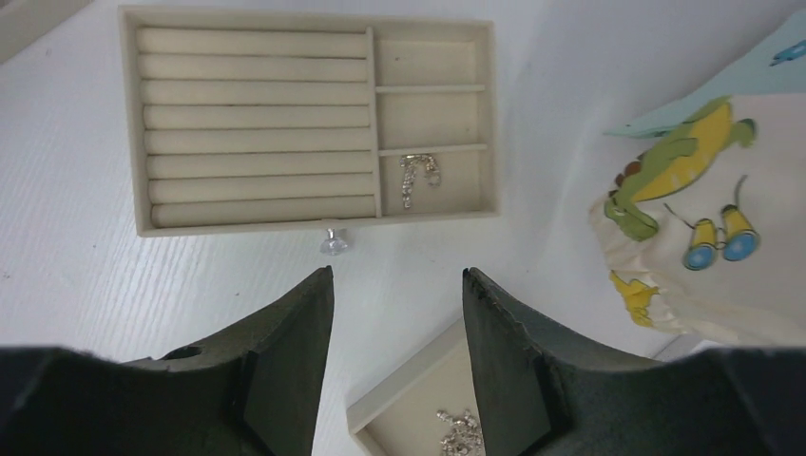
### As seen in the frame, on which horizontal side of the fingertips is the beige compartment tray seen at (283, 104)?
left

### The beige compartment tray seen at (283, 104) is the destination. Which way should the jewelry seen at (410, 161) be pushed: left or right?
left

